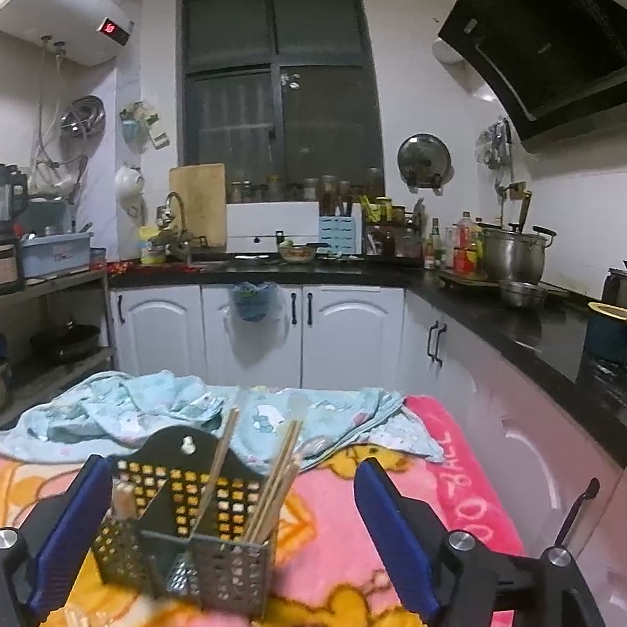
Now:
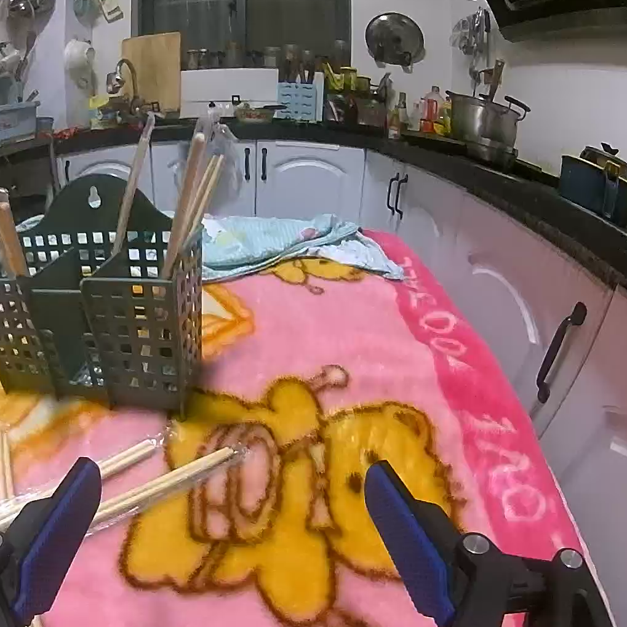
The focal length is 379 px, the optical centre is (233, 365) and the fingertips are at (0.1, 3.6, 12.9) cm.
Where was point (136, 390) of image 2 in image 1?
[225, 601]
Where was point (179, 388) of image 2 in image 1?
[261, 601]
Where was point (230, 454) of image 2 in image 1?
out of view
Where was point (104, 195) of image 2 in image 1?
[198, 445]
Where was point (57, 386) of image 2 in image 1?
[155, 590]
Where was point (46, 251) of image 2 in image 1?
[141, 478]
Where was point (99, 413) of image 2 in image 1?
[193, 614]
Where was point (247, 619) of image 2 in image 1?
out of view
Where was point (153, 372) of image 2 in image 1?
[241, 592]
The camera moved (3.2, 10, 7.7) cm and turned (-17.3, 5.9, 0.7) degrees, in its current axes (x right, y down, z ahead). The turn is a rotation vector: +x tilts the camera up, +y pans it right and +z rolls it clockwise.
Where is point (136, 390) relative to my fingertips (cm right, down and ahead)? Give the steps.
Match in image 1: (225, 601)
Lens distortion: too large to triangulate
Depth by eye ~ 27.1 cm
Right of the camera = (x - centre x) * depth / focal length = (136 - 233) * 27.1 / 379 = -6.9 cm
Down from the camera = (y - centre y) * depth / focal length = (390 - 365) * 27.1 / 379 = 1.8 cm
From the fingertips = (right, down, depth) - fingertips = (-6.9, 1.8, 27.1) - (0.1, 3.6, 12.9) = (-7.0, -1.8, 14.2) cm
Between the fingers? no
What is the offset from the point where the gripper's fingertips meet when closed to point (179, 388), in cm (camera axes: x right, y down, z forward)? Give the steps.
Match in image 1: (261, 601)
Lens distortion: too large to triangulate
Depth by eye ~ 26.2 cm
Right of the camera = (x - centre x) * depth / focal length = (179 - 233) * 26.2 / 379 = -3.7 cm
Down from the camera = (y - centre y) * depth / focal length = (388 - 365) * 26.2 / 379 = 1.6 cm
From the fingertips = (right, down, depth) - fingertips = (-3.7, 1.6, 26.2) - (0.1, 3.6, 12.9) = (-3.8, -2.0, 13.3) cm
Between the fingers? no
